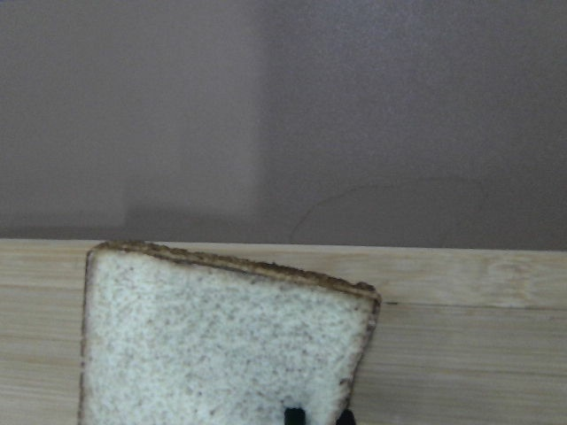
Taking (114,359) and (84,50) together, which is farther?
(84,50)

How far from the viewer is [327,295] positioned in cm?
13.1

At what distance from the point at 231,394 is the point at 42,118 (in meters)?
0.16

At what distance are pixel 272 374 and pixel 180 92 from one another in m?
0.13

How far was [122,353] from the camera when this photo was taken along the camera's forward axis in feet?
0.47

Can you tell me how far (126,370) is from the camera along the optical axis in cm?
14.5

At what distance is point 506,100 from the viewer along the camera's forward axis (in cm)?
16.0

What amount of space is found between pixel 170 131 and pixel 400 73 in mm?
103

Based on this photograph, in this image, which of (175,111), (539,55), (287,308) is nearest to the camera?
(287,308)

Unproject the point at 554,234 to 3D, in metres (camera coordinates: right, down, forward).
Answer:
(0.104, 0.009, 0.157)

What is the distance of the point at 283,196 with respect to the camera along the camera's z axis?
0.18 m

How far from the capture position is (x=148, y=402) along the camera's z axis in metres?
0.14

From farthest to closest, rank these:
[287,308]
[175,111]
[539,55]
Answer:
[175,111] > [539,55] > [287,308]

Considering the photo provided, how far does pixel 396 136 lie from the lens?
16.8 centimetres

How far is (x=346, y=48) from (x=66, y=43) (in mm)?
133

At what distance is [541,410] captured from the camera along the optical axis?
140mm

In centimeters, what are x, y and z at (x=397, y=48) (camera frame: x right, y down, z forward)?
(4.6, -6.6, 16.7)

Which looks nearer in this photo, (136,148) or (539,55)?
(539,55)

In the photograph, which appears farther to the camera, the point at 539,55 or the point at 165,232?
the point at 165,232

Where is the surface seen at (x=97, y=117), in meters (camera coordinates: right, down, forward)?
(-0.088, -0.044, 0.193)

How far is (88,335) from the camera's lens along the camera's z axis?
0.15m

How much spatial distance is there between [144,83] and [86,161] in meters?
0.05

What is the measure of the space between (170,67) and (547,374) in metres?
0.19
